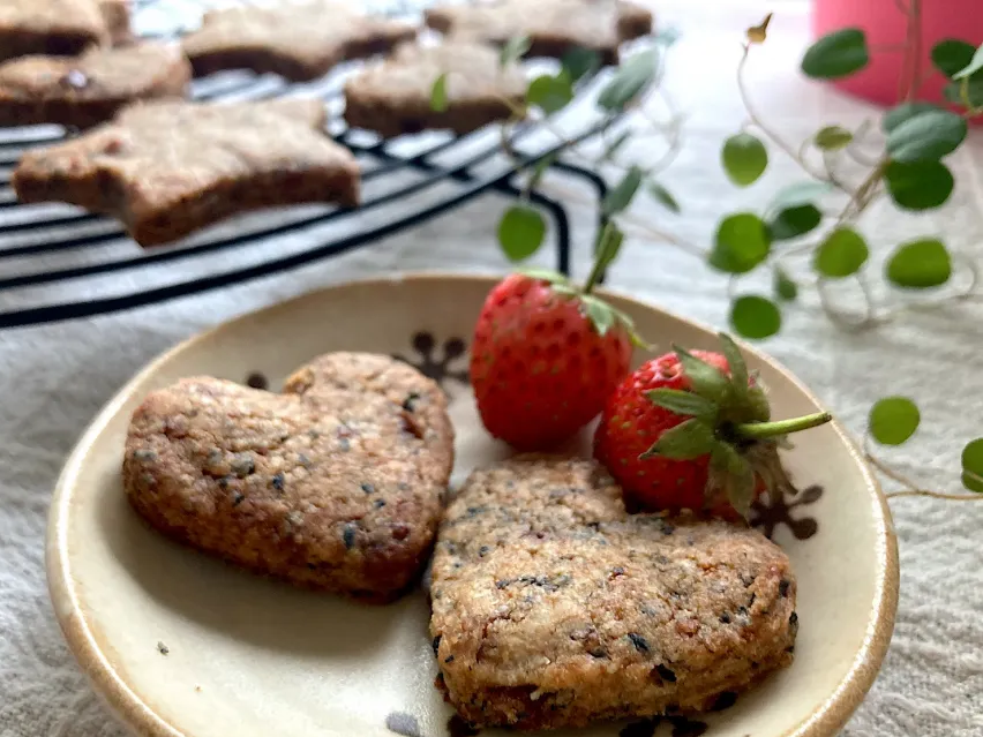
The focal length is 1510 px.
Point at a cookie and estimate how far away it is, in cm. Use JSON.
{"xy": [597, 601], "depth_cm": 21.6}
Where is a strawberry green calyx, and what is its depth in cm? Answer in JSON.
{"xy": [728, 427], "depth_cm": 23.2}
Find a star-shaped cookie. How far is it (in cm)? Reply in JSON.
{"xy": [193, 165], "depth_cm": 28.7}
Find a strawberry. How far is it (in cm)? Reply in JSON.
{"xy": [696, 434], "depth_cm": 22.8}
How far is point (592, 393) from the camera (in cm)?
25.3
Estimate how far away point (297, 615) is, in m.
0.237
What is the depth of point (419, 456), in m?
0.248
